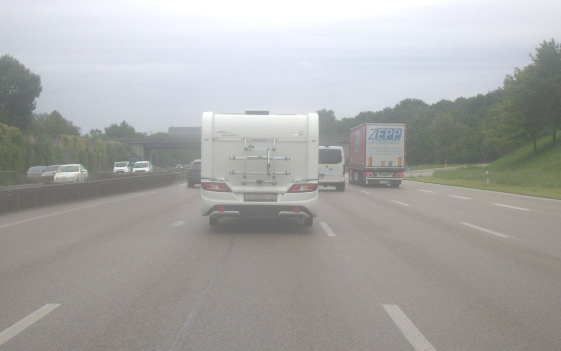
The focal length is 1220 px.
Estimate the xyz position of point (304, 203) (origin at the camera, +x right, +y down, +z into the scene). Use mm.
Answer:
(466, 551, 23976)

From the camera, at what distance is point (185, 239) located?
75.6ft

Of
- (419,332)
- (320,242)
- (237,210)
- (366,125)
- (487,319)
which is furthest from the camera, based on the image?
(366,125)

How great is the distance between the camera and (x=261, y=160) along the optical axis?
2404 cm

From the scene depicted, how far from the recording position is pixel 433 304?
12680 millimetres

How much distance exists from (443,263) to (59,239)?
7989mm

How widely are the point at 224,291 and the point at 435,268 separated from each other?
13.9ft

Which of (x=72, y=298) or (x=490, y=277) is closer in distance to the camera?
(x=72, y=298)

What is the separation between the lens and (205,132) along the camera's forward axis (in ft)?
78.2

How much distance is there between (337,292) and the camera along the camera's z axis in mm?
14068

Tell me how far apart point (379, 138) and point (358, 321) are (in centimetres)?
6294

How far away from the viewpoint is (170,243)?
71.6ft

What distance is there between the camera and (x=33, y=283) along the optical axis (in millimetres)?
14661

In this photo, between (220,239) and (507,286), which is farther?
(220,239)

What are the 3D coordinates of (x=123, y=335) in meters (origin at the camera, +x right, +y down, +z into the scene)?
(-1.34, 1.36, 10.45)

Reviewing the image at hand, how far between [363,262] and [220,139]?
6545mm

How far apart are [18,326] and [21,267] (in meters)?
5.85

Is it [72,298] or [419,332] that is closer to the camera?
[419,332]

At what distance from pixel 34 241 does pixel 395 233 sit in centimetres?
765

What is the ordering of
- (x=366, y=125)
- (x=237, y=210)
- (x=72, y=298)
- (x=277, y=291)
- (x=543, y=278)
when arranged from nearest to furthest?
(x=72, y=298) < (x=277, y=291) < (x=543, y=278) < (x=237, y=210) < (x=366, y=125)

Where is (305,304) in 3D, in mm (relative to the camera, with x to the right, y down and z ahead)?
(258, 1352, 12897)

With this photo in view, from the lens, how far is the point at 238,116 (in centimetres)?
2416

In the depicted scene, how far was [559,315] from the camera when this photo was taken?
39.2 feet
